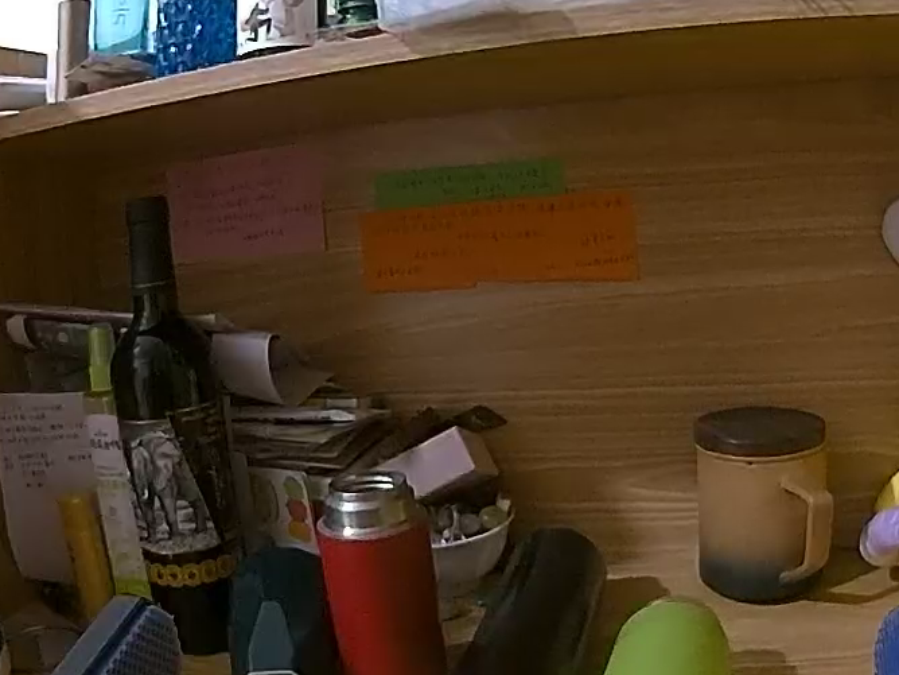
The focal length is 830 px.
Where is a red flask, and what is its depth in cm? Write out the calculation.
Position in the image: (381, 589)
Edges: (327, 600), (436, 582)
Size in pixels = √((436 - 327)² + (600 - 582)²) = 110 px
Physical size ≈ 6.0 cm
Distance from the camera = focal length · physical size / size in pixels = 830 · 6.0 / 110 = 45.3 cm
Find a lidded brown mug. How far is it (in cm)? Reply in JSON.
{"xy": [762, 501], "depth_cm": 50.3}
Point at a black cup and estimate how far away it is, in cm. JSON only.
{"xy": [526, 670], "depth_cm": 36.9}
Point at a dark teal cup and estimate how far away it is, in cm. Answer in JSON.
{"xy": [273, 647], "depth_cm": 41.5}
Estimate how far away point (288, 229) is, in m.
0.639
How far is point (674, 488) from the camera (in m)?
0.614
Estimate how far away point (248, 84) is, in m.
0.394
